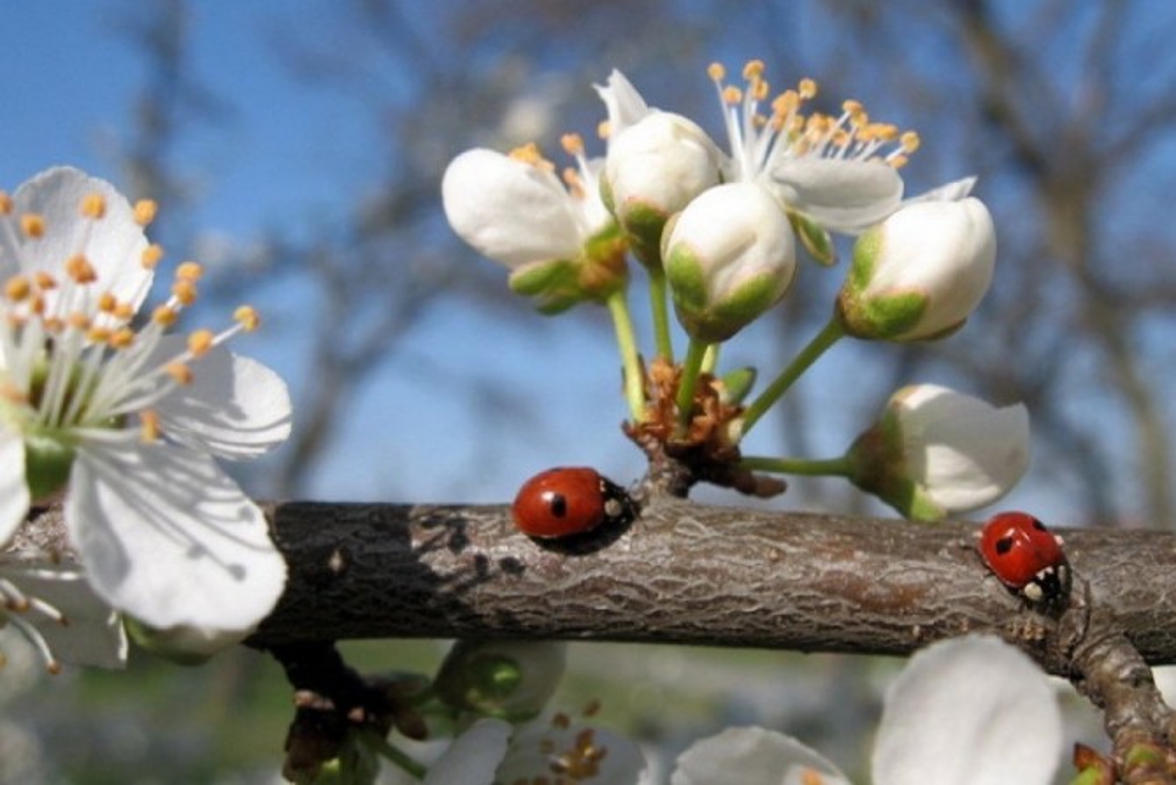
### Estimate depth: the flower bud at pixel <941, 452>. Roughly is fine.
Estimated at 9 centimeters.

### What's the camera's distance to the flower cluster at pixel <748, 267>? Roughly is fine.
Estimated at 8 centimeters.

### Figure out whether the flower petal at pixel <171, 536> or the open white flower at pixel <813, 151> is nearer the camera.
The flower petal is the nearer one.

